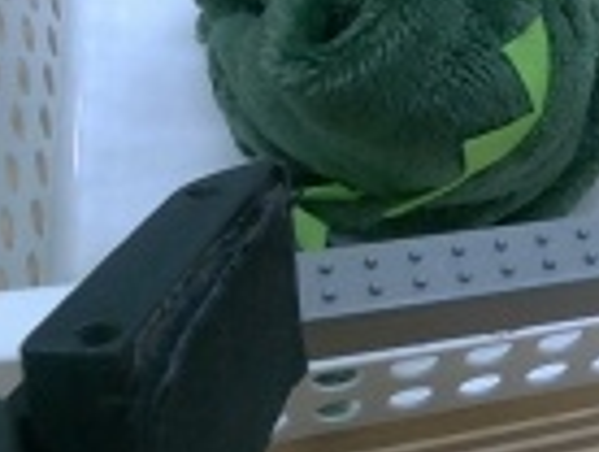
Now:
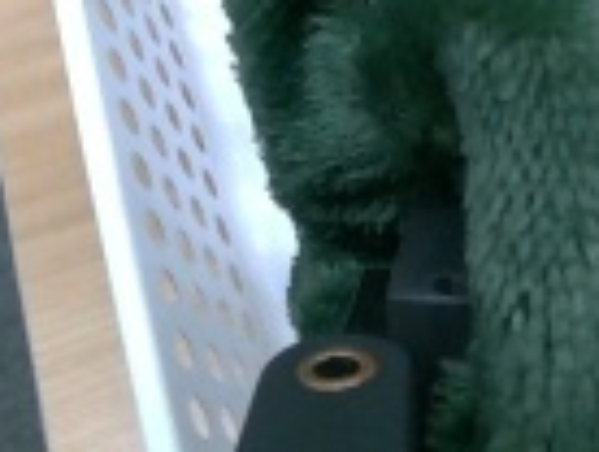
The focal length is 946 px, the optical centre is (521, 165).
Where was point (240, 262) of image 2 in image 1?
[65, 9]
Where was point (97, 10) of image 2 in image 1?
out of view
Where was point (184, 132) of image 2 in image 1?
out of view
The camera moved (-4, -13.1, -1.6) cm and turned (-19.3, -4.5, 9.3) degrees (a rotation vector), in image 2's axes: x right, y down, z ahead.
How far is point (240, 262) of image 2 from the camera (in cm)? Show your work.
In image 1: (65, 9)
Lens distortion: small
Corrected for the turn = (65, 9) rotated by (19.3, 4.5, -9.3) degrees = (64, -257)
Disparity in y = -257 − 262 = -519 px
Pixels from centre = -257 − 165 = -422 px
Depth = (focal length × move down − pixels from centre × move ahead) / disparity = (946 × (-13.1) − (-422) × (-1.6)) / (-519) = (-12392.6 − 675.2) / (-519) = -13067.8 / (-519) = 25.2 cm
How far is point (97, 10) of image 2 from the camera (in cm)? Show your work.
In image 1: out of view, so can't triangulate
Depth ≈ 21.5 cm
